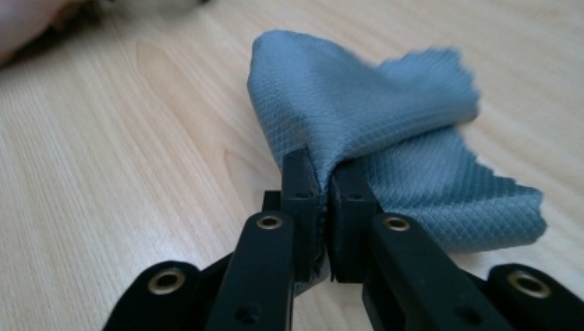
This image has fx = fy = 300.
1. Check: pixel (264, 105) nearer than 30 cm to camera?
Yep
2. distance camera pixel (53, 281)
14.1 cm
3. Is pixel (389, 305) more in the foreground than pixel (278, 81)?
Yep
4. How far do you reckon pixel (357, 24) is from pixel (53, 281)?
22.6 cm
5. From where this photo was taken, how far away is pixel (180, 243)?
14.3 cm
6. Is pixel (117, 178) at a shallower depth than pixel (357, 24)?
Yep
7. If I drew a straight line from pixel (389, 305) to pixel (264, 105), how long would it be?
8.8 cm
